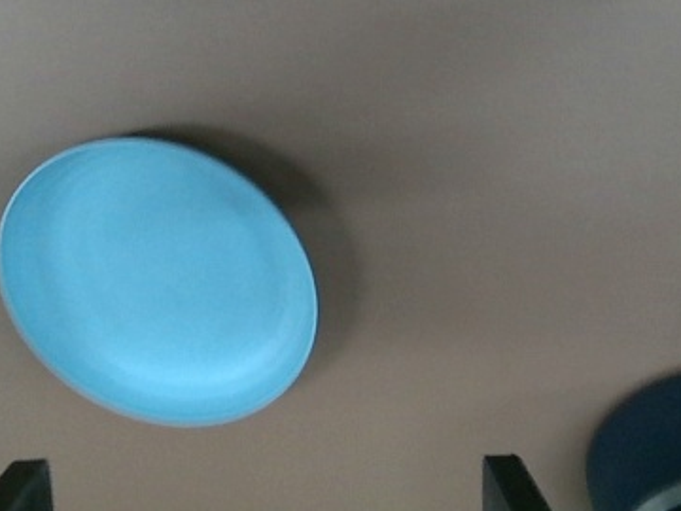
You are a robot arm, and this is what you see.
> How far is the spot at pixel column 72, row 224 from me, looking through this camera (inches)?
~17.6 in
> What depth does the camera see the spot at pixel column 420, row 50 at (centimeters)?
~36.9 cm
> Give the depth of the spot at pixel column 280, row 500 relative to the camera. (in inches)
~21.6 in
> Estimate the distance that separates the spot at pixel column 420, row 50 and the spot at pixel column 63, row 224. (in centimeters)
~24.2 cm
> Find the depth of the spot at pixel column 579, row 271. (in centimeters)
~42.1 cm
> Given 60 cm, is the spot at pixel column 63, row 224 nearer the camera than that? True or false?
True
